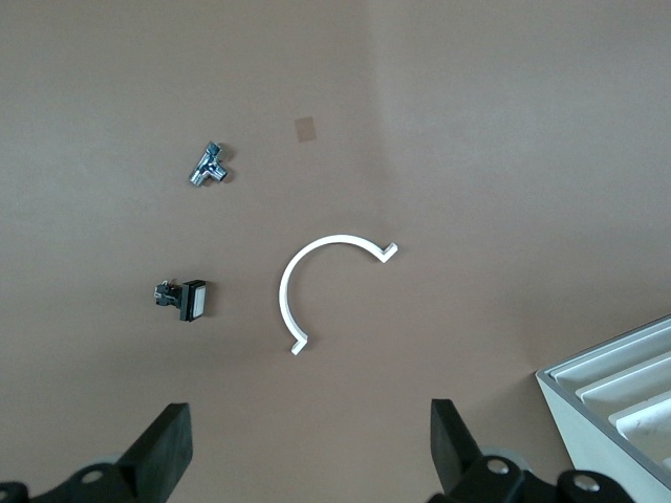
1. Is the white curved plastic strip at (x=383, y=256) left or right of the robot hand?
Easy: right.
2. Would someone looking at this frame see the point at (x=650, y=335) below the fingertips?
No.
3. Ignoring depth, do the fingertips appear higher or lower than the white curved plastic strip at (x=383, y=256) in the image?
The fingertips are lower in the image.
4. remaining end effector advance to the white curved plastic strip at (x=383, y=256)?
370 millimeters in the pointing direction.
